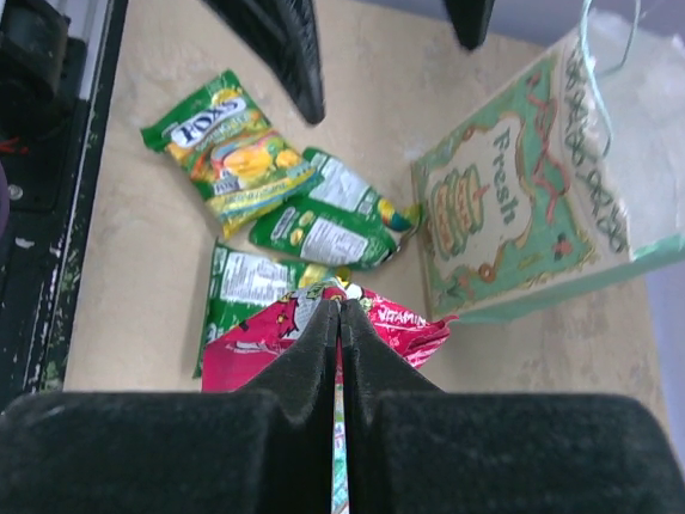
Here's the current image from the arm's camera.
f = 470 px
Q: Along the viewing direction, how far away is pixel (527, 89)? Answer in m. Leave out the unit.
A: 0.404
Q: Relative to pixel (617, 110), how far back does pixel (294, 124) sit? Answer in m. Leave out the unit.
A: 0.097
Q: Compared with pixel (624, 144), is pixel (34, 423) closer to the camera?
A: yes
